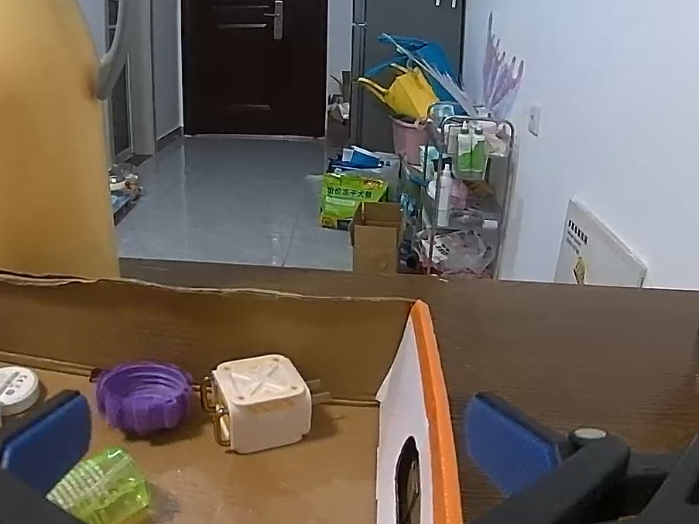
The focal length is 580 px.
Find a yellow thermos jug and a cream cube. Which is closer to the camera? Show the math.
Yellow thermos jug: at (20, 97), depth: about 35.1 cm
Cream cube: at (264, 402), depth: about 27.6 cm
Depths: 27.6 < 35.1
Closer: cream cube
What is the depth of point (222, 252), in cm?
257.0
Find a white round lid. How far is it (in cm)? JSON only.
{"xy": [12, 387], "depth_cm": 31.2}
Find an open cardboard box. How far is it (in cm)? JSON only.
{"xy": [423, 383], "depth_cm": 23.6}
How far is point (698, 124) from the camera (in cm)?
74.6
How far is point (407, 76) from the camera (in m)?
2.45
